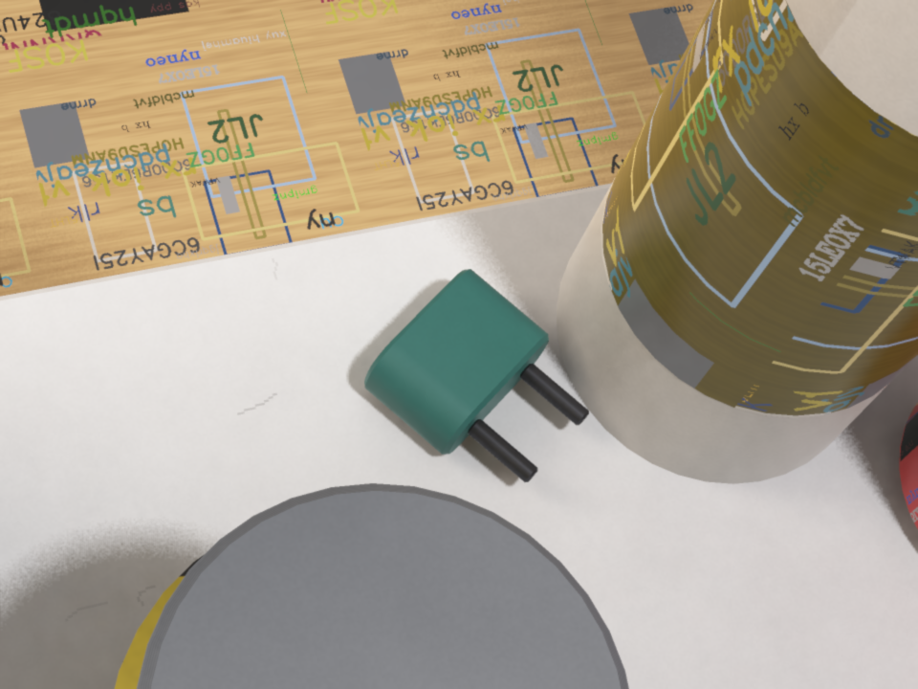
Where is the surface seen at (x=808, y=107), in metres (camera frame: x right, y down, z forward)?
(0.060, -0.040, 0.355)

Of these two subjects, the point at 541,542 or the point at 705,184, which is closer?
the point at 705,184

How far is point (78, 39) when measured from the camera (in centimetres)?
124.7

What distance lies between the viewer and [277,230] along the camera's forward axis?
48.06 inches

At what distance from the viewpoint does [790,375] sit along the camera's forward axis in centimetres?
42.4

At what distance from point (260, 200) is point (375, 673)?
36.53 inches

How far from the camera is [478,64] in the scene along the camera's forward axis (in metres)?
1.30

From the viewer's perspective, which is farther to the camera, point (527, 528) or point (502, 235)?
point (502, 235)

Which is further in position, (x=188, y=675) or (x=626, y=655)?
(x=626, y=655)

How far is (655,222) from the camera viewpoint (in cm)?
41.8

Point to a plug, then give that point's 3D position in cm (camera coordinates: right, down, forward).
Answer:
(466,369), at (0.2, 0.6, 45.6)

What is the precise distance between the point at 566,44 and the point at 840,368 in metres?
0.92

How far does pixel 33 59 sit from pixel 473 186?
0.27 metres

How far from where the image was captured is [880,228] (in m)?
0.37

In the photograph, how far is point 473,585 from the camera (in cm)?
32.4

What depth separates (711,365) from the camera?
1.412 ft

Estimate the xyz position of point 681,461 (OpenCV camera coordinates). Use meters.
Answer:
(0.050, 0.026, 0.471)

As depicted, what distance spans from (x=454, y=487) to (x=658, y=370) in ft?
0.18
